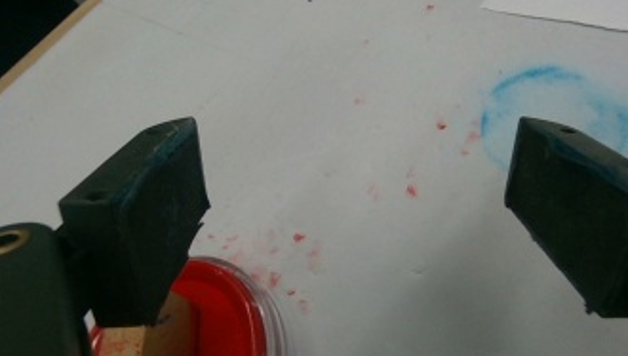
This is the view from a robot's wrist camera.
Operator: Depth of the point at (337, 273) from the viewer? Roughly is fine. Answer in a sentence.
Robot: In camera coordinates, the point at (337, 273) has a depth of 14 cm.
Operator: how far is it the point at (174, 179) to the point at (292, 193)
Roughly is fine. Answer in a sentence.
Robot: The point at (174, 179) and the point at (292, 193) are 8 cm apart.
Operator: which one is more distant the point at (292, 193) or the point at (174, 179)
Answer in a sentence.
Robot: Depth comparison of the point at (292, 193) and the point at (174, 179): the farther is the point at (292, 193).
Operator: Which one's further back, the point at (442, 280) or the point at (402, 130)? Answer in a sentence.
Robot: Out of the point at (442, 280) and the point at (402, 130), the one further from the camera is the point at (402, 130).
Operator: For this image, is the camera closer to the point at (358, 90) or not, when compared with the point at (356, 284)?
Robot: No.
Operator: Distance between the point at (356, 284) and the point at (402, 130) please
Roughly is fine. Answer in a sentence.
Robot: A straight line from the point at (356, 284) to the point at (402, 130) would be 6 cm long.
